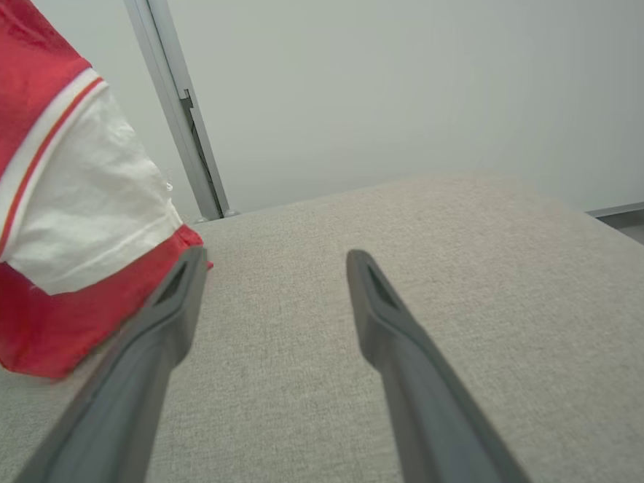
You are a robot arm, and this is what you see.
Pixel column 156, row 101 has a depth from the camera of 623 millimeters.
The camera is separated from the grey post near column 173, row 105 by 634 millimeters.
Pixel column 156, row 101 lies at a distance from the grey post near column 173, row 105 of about 30 millimeters.
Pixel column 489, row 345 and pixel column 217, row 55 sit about 609 millimeters from each other.
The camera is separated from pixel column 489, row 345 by 237 millimeters.
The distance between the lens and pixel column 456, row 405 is 66 millimeters.
